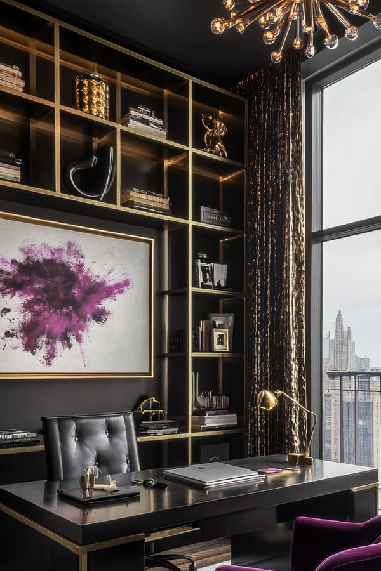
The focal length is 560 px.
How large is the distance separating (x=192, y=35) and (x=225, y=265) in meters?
1.57

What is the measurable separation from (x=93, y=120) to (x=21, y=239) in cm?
87

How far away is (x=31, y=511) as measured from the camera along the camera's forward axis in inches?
71.1

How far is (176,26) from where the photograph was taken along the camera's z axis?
3.87m

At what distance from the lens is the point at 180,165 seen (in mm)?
4232

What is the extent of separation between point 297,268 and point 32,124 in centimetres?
197

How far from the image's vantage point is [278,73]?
4264 mm

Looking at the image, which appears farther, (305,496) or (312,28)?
(312,28)

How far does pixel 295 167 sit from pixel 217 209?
2.64ft

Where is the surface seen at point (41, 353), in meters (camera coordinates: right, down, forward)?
(-0.90, 0.43, 3.46)

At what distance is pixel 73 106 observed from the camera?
12.6 feet

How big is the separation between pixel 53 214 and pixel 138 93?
1.19 m

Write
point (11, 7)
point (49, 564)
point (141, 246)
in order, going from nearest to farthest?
point (49, 564) < point (11, 7) < point (141, 246)

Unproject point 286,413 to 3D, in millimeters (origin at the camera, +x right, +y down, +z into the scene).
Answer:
(680, 912, 3845)

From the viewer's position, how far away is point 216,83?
4.68 meters

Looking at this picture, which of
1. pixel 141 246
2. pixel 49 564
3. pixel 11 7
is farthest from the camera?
pixel 141 246

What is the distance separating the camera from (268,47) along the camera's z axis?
4.06 meters

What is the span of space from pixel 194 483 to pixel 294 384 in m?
1.95

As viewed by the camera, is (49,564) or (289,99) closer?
(49,564)

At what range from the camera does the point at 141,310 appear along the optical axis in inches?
156

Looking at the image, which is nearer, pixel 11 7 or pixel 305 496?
pixel 305 496

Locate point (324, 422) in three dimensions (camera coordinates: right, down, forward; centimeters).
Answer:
(101, 104, 409)

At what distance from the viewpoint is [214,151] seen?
439cm
